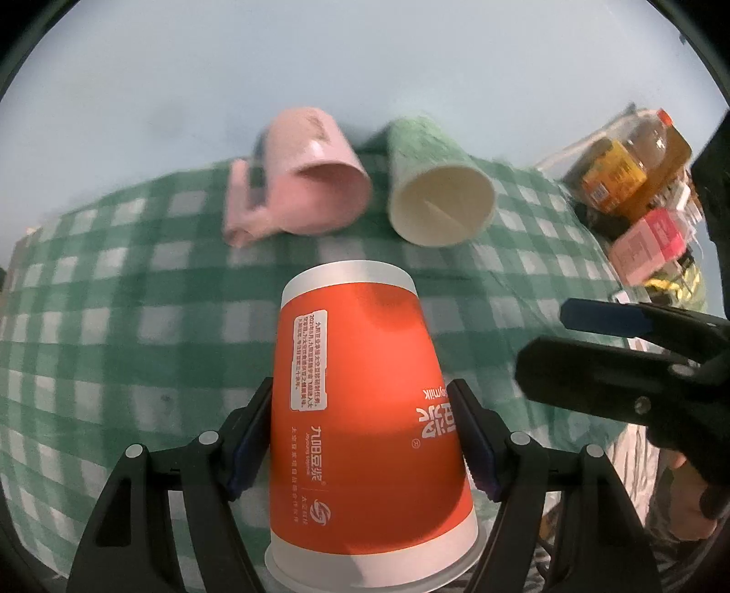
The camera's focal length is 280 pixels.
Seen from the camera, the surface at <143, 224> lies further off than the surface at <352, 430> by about 120 mm.
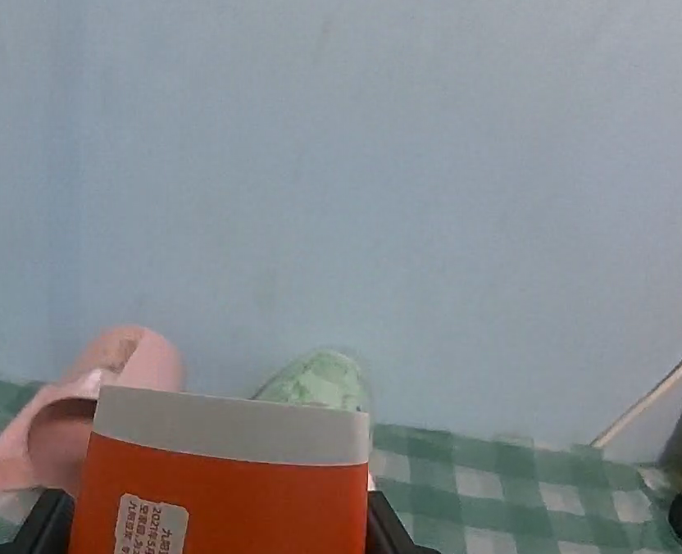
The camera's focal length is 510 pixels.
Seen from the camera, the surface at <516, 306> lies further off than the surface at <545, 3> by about 60 mm.
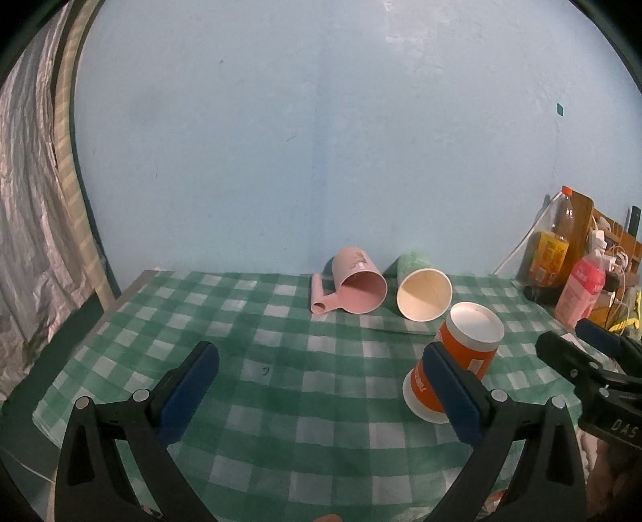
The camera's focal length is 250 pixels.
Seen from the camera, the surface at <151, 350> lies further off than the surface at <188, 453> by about 101 mm.
